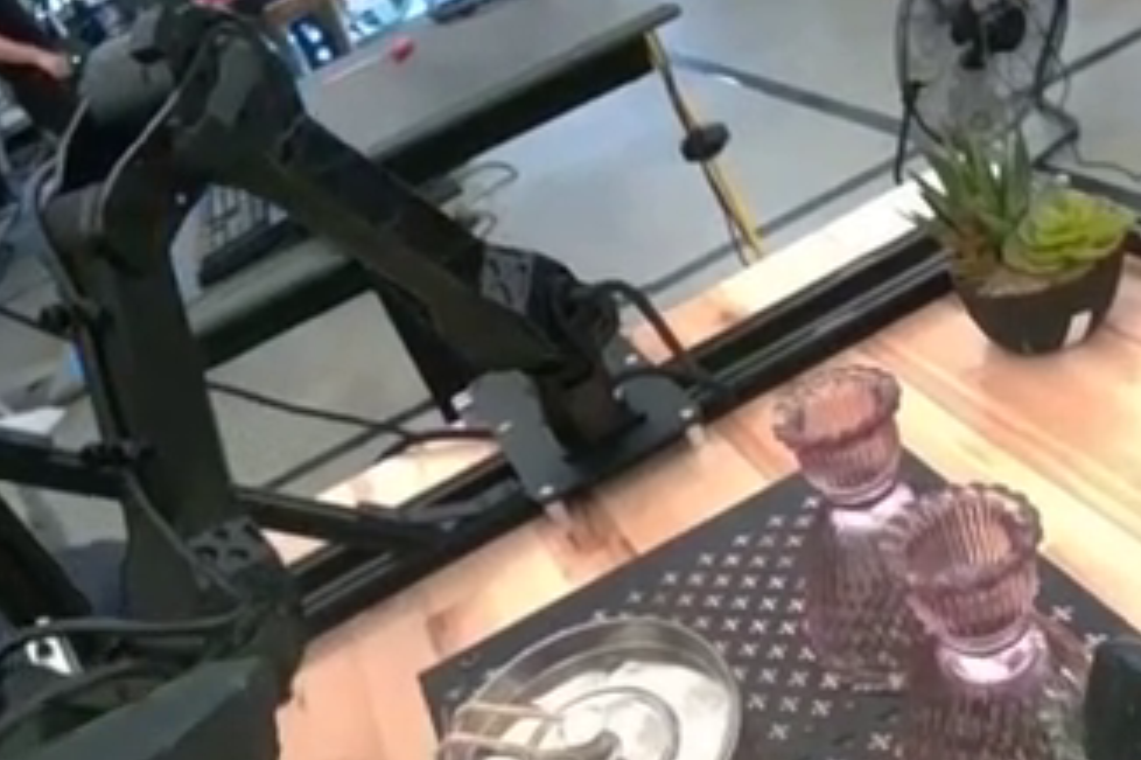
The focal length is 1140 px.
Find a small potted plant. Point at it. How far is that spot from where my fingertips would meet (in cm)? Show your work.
Where the fingertips would meet: at (695, 693), depth: about 10.9 cm
Small potted plant: at (1034, 232), depth: about 67.6 cm
Ahead = object depth - fingertip depth = 67.6 - 10.9 = 56.7 cm
Right of the fingertips: about 25.8 cm
Down from the fingertips: about -17.8 cm
Total distance = sqrt(ahead^2 + right^2 + down^2) = sqrt(56.7^2 + 25.8^2 + (-17.8)^2) = 64.8 cm
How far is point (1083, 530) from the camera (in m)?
0.579
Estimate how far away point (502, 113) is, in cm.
119.4
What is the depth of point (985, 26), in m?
2.736
